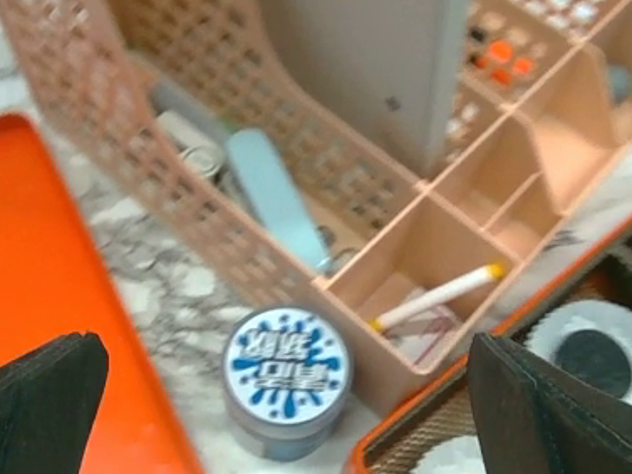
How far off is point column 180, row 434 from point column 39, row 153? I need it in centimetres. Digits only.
21.6
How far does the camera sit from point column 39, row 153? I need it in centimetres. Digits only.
44.0
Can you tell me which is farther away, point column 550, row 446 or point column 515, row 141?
point column 515, row 141
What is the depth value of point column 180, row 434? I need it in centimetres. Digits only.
35.5
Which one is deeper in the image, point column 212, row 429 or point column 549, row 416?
point column 212, row 429
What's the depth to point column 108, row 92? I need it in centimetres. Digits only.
34.7
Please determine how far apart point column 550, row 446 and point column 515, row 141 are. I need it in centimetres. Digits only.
31.6
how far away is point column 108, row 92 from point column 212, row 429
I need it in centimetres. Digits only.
19.1
